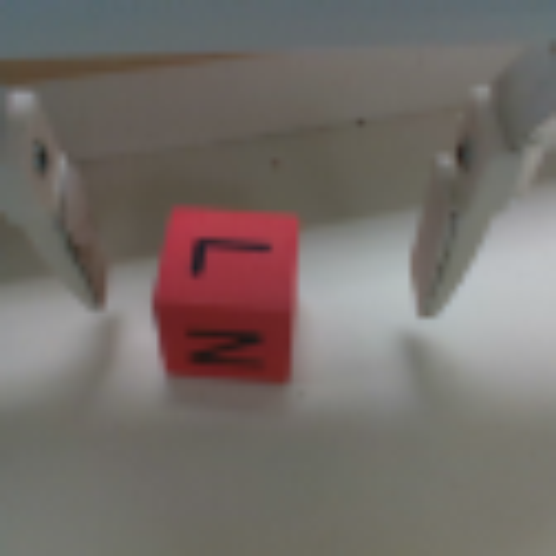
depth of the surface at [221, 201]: 24 cm.
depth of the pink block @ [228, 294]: 17 cm.
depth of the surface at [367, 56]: 25 cm.
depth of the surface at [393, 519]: 17 cm.
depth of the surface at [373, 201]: 24 cm.
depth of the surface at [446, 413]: 19 cm.
